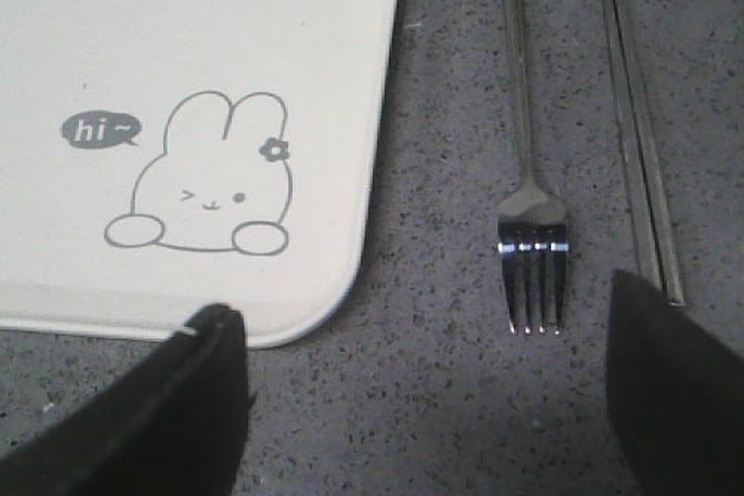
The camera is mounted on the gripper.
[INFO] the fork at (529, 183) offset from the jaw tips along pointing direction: 15 centimetres
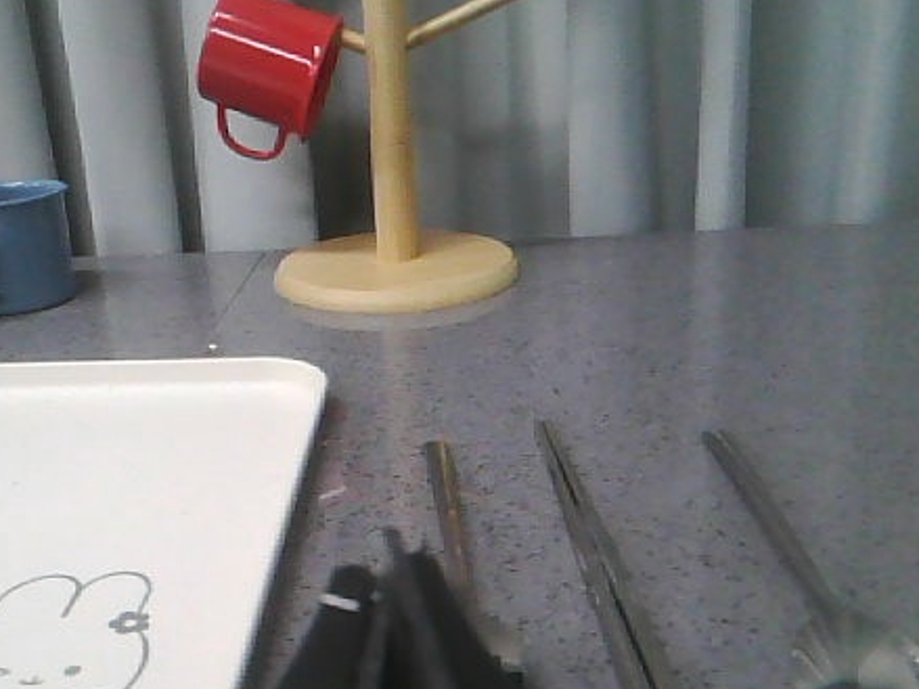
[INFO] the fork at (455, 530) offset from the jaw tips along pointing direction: 20 centimetres
